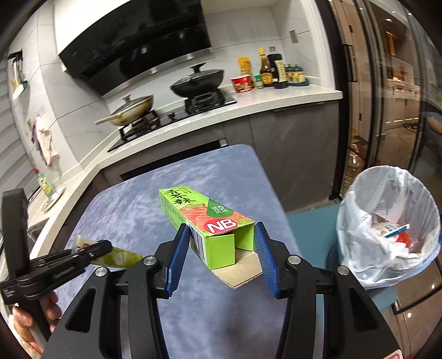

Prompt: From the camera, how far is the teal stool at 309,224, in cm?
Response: 52.4 cm

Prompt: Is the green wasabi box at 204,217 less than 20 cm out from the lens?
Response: yes

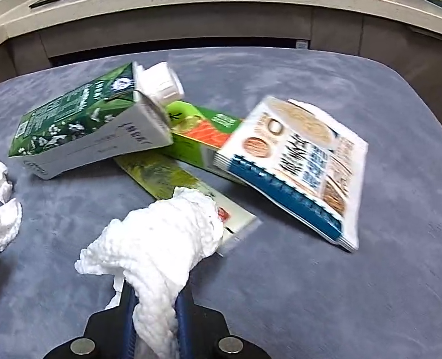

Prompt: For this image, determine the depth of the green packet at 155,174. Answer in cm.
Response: 20.9 cm

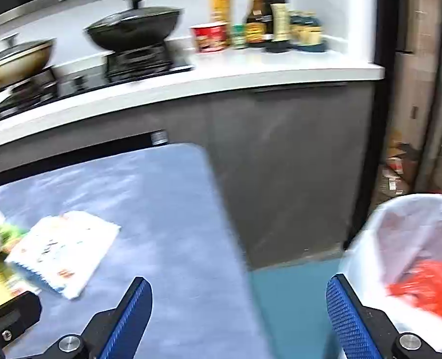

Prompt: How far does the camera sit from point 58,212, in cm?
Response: 41.2 cm

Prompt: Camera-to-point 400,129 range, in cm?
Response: 88.3 cm

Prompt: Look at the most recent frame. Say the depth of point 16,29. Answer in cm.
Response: 95.8 cm

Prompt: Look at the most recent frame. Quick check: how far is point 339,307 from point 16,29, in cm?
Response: 143.5 cm

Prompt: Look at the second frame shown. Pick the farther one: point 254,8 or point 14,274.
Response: point 254,8

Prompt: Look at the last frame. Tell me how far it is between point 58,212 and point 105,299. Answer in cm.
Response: 20.2 cm

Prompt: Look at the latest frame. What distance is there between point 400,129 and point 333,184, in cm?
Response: 30.5 cm

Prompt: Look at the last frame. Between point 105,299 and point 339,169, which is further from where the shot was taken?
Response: point 339,169

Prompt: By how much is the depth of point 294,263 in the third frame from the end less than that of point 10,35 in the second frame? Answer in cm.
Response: 46.7 cm

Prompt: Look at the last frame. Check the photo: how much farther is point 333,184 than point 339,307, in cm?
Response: 90.2 cm

